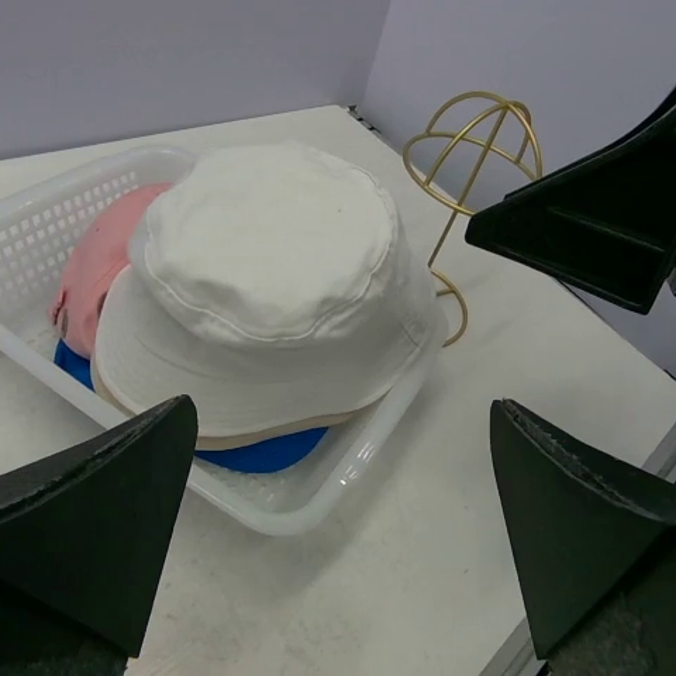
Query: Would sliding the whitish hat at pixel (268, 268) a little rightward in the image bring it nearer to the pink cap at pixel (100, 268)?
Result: no
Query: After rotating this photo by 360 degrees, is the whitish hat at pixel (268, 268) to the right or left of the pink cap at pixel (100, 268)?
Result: right
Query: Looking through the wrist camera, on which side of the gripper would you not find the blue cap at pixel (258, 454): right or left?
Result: right
